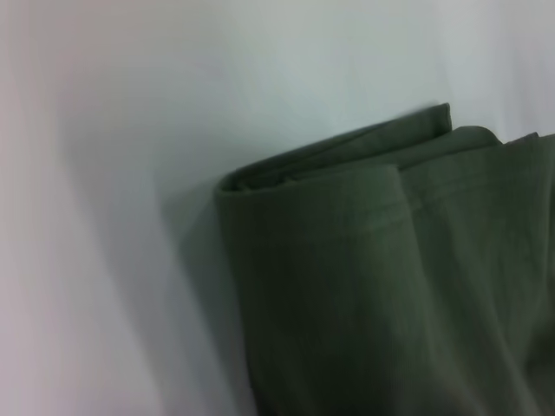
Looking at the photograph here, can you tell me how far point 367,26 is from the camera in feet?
0.93

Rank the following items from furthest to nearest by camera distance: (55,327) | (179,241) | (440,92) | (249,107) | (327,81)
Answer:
(440,92), (327,81), (249,107), (179,241), (55,327)

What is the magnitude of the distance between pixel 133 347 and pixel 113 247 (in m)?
0.03

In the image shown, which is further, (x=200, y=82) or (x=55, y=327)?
(x=200, y=82)

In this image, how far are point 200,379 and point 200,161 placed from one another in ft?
0.24

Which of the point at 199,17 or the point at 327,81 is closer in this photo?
the point at 199,17

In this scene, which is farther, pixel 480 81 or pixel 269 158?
pixel 480 81

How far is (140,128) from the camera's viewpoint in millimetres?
172

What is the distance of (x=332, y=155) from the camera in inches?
9.39

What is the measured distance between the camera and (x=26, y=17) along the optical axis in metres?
0.15

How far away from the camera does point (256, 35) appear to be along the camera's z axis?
0.22 meters

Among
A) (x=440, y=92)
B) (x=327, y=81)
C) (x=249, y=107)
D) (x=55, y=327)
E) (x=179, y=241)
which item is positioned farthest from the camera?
(x=440, y=92)

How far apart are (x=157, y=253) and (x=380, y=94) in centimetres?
16.6

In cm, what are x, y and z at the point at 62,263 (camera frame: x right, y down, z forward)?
(-5.7, 1.4, 14.6)

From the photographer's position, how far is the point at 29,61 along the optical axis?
150 mm

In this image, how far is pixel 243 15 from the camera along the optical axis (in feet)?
0.70

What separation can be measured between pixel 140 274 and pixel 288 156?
0.08 metres

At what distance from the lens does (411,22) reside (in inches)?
12.57

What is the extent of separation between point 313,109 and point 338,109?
2.0 centimetres

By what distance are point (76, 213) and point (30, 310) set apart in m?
0.03

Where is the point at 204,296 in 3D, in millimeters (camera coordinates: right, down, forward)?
(-23, 29, 178)

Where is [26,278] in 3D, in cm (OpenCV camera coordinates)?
(-6.4, 1.7, 13.8)

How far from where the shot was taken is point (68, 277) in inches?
5.76
